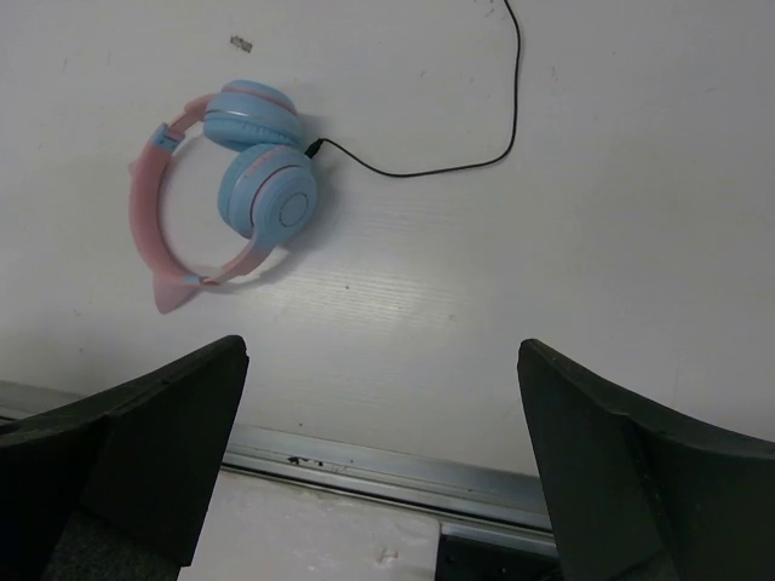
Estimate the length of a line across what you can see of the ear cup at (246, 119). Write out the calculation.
True size ≈ 8.0 cm
Opposite edges: (206, 114), (301, 126)
Size in the image = √((301 - 206)² + (126 - 114)²) = 96 px
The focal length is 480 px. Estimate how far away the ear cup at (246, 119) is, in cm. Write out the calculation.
Depth = focal length × true size / size in the image = 480 × 8.0 / 96 = 40.0 cm
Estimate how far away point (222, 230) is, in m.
0.472
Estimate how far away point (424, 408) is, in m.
0.400
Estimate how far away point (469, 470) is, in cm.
38.5
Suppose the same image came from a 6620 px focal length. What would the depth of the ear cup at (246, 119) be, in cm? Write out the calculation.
Depth = focal length × true size / size in the image = 6620 × 8.0 / 96 = 551.7 cm
